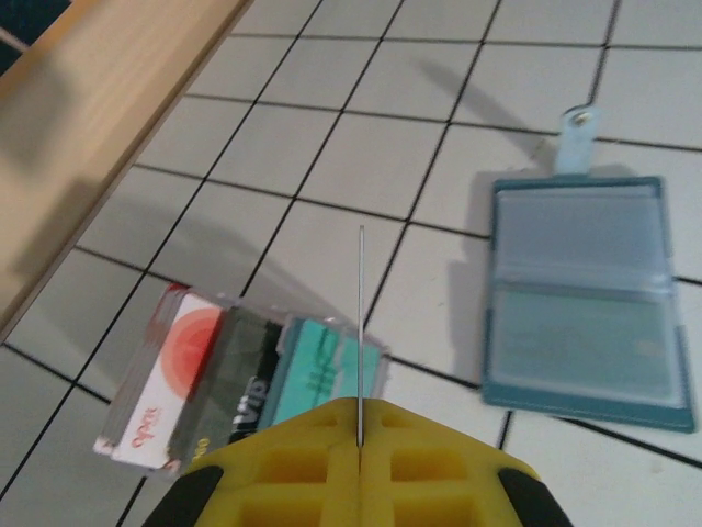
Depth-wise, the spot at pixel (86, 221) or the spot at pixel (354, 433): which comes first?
the spot at pixel (354, 433)
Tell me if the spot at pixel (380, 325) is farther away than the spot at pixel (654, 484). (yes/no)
yes
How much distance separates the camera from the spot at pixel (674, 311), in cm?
23.9cm
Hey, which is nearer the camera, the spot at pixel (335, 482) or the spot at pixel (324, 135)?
the spot at pixel (335, 482)
